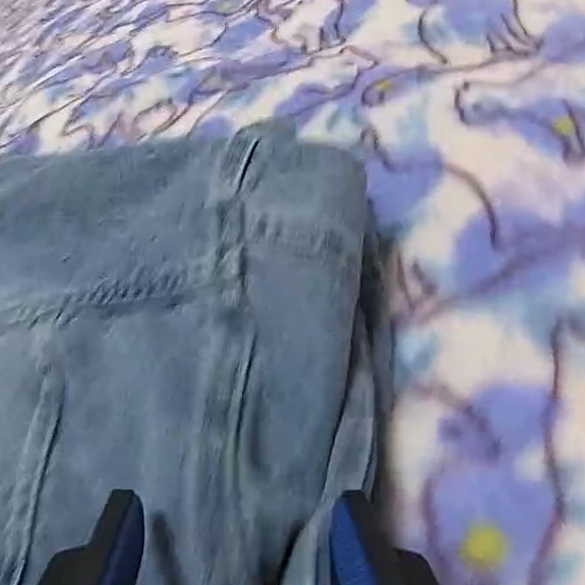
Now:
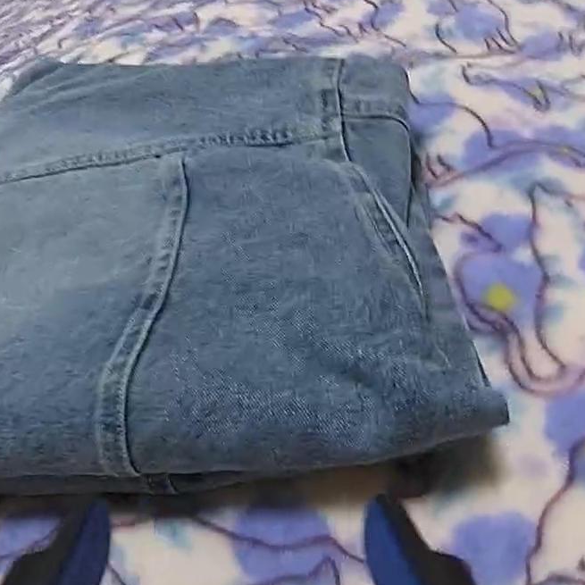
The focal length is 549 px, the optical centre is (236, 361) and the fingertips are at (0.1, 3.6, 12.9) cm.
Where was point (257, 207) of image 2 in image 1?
[131, 414]
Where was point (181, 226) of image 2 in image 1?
[50, 440]
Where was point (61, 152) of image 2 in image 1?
out of view
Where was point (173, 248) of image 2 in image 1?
[36, 475]
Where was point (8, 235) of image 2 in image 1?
out of view
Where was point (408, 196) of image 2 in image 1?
[342, 372]
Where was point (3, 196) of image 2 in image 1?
out of view
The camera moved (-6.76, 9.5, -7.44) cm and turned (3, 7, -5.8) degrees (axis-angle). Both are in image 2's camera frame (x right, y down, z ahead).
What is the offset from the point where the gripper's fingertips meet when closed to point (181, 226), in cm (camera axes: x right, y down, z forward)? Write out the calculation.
Same point in image 1: (50, 440)
Lens distortion: small
Corrected for the turn = (50, 440) rotated by (-3, -7, 5.8) degrees = (-39, 451)
Disparity in y = 451 − 226 = 225 px
Pixels from centre = 451 − 361 = 90 px
Depth = (focal length × move down − pixels from centre × move ahead) / disparity = (549 × 9.5 − 90 × (-7.44)) / 225 = (5215.5 − (-669.6)) / 225 = 5885.1 / 225 = 26.2 cm
Right of the camera ≈ -2.7 cm
Down from the camera ≈ -6.6 cm
Offset = (right, down, depth) − fingertips = (-2.7, -6.6, 26.2) − (0.1, 3.6, 12.9) = (-2.8, -10.2, 13.3) cm
Would the fingertips close on that exact spot? no
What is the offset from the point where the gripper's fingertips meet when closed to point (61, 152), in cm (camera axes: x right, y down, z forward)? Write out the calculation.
Same point in image 1: out of view, so can't triangulate
Estimated depth ≈ 29.8 cm
Right of the camera ≈ -10.4 cm
Down from the camera ≈ -12.5 cm
Offset = (right, down, depth) − fingertips = (-10.4, -12.5, 29.8) − (0.1, 3.6, 12.9) = (-10.5, -16.1, 16.9) cm
Would the fingertips close on that exact spot? no
